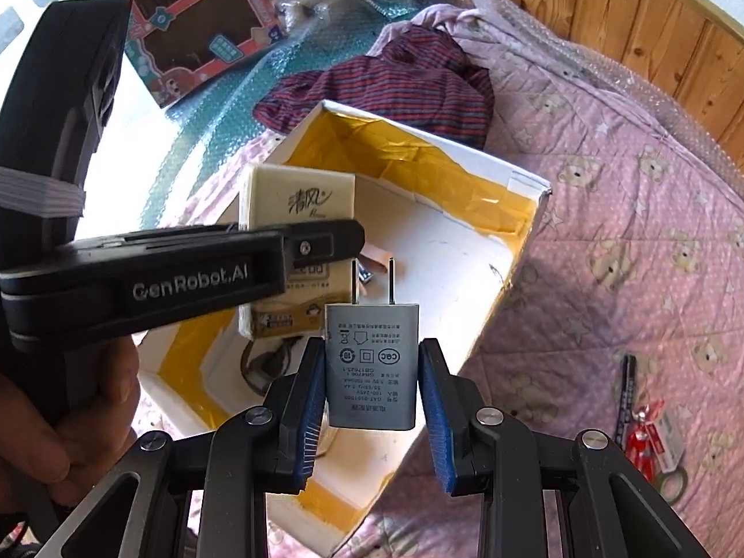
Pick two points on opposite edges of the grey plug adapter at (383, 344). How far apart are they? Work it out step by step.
True span ~ 2.9 cm
Edges: (326, 344), (418, 344)
Span in pixels = 418 - 326 = 92 px
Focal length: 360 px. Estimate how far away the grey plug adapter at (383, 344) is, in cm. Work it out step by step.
Distance from the camera = focal length * true span / span in pixels = 360 * 2.9 / 92 = 11.3 cm
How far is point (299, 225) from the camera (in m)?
0.143
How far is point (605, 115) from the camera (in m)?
0.407
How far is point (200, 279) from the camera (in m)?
0.083
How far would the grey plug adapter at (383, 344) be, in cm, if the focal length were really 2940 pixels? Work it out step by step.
Distance from the camera = focal length * true span / span in pixels = 2940 * 2.9 / 92 = 92.7 cm
